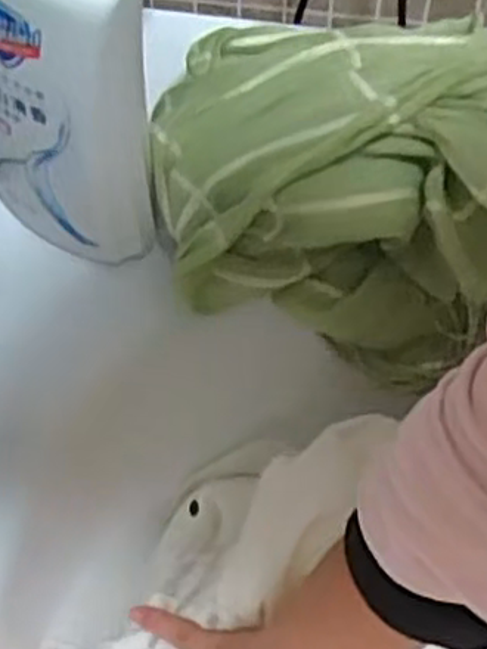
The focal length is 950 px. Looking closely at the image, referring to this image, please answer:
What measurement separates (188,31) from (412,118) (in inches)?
11.15

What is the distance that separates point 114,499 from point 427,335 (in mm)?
223

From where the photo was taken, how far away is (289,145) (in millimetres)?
507

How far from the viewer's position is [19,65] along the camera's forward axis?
0.464 metres

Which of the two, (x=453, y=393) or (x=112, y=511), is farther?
(x=112, y=511)

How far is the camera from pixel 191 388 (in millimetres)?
617

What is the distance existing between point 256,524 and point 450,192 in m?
0.207

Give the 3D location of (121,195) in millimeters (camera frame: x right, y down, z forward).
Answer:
(-70, -75, 545)

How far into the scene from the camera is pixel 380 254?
0.558m

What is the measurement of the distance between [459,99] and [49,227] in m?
0.260

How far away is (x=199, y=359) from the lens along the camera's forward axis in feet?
2.014

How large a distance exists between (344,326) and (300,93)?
133 millimetres

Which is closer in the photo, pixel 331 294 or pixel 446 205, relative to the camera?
pixel 446 205

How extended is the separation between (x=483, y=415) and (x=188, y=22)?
0.476 metres

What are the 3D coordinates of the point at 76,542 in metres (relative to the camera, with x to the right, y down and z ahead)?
(-0.106, 0.136, 0.607)

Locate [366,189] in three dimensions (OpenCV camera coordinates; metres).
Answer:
(0.066, -0.073, 0.513)

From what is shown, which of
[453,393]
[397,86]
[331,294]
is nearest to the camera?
[453,393]

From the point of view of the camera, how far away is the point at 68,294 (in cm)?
59.5

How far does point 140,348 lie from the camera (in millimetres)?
601

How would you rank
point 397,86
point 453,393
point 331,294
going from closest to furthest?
point 453,393, point 397,86, point 331,294

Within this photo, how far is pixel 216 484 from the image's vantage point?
1.962 feet

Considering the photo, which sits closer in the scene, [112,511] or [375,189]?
[375,189]

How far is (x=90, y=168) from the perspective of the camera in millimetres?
517
